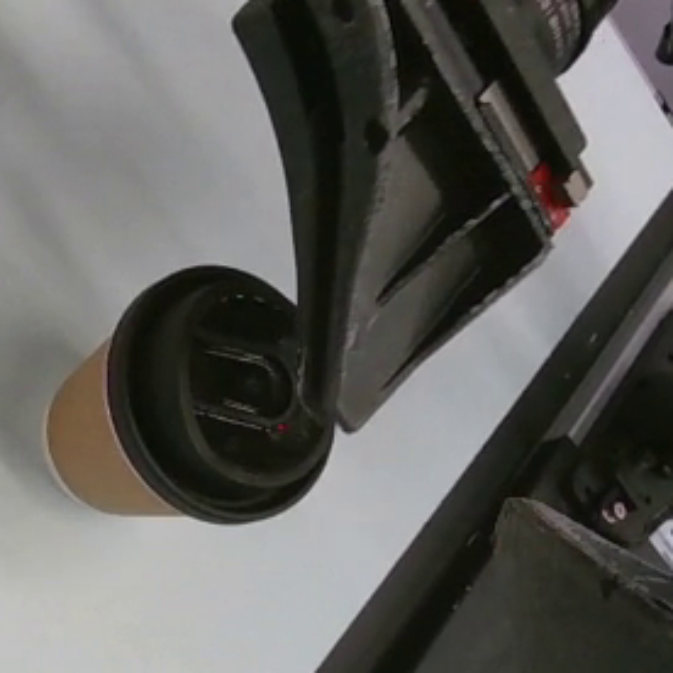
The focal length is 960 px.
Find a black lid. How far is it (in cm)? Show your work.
Position in the image: (210, 418)
Endpoints: (176, 273), (250, 520)
Size in the image = sqrt((250 - 176)**2 + (520 - 273)**2) = 258 px
Actual size ~ 8.5 cm
Depth = focal length * actual size / size in the image = 960 * 8.5 / 258 = 31.6 cm
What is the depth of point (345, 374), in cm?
27.0
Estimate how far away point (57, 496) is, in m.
0.386
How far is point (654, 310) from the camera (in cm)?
63.9
